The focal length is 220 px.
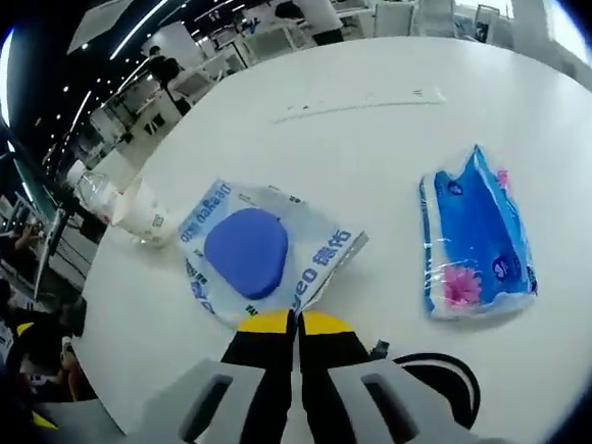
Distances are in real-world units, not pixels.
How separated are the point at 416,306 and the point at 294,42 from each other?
2260 mm

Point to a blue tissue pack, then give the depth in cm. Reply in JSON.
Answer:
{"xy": [475, 247], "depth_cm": 12.4}

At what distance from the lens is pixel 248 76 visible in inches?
25.81

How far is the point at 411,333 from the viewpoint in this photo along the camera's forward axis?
123 mm

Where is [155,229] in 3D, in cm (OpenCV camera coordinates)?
(-18.4, 1.0, 24.1)

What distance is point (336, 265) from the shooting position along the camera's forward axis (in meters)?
0.145

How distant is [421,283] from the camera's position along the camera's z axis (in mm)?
140

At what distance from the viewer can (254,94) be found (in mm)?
483

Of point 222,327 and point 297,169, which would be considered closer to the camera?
point 222,327

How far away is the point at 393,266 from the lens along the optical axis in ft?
0.513

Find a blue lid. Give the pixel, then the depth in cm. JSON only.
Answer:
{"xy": [255, 252], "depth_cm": 18.2}

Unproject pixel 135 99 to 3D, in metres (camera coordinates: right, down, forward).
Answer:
(-4.109, -3.109, 3.688)

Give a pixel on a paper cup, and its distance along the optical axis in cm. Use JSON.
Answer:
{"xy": [148, 222], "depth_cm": 23.0}

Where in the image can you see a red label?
[102,196]

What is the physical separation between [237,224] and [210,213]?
0.052 metres

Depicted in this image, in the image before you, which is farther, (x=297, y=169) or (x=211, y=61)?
(x=211, y=61)

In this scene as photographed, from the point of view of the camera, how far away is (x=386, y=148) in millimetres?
227

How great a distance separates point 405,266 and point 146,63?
6.427 meters

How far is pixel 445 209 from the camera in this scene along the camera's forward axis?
155 mm

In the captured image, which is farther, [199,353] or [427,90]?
[427,90]

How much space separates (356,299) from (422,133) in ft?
0.704

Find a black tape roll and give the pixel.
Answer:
(439, 380)
